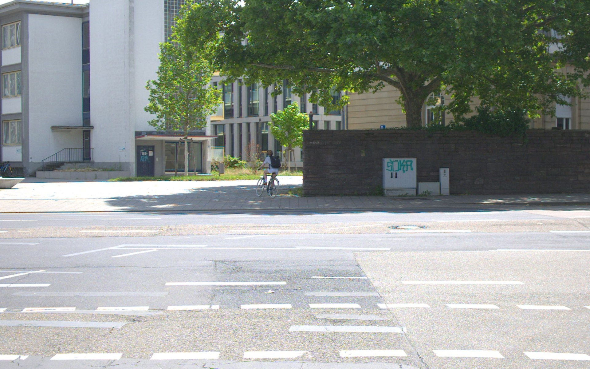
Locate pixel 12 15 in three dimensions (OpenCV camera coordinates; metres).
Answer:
(-18.94, -11.07, 70.95)

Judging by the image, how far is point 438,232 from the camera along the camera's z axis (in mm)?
19546

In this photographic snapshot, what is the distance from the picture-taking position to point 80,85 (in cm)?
7039

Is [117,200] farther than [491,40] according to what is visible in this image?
Yes

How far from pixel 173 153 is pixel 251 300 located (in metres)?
56.8

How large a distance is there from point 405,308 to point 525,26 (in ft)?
85.6

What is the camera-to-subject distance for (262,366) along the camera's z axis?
7.69 m

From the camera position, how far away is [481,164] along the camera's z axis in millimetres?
37683

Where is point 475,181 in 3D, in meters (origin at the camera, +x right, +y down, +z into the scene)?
(6.53, 0.01, 37.67)

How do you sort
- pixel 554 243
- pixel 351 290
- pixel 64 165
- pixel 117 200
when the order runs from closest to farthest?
1. pixel 351 290
2. pixel 554 243
3. pixel 117 200
4. pixel 64 165

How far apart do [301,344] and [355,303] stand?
8.12ft

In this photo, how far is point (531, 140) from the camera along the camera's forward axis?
3783 cm

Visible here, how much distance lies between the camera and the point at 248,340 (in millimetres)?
8616

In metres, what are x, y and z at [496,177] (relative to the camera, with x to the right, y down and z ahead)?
(7.28, -0.11, 37.75)

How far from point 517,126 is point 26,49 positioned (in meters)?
41.6

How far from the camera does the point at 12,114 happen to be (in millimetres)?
71461

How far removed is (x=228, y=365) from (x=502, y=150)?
1227 inches

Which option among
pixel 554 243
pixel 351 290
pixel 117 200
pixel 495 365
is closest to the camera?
pixel 495 365

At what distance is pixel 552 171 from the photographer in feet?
125

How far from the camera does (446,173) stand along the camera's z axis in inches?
1480

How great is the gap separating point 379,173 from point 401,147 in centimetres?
121

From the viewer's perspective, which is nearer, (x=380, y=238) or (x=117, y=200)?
(x=380, y=238)

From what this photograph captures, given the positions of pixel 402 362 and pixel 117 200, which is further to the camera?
pixel 117 200
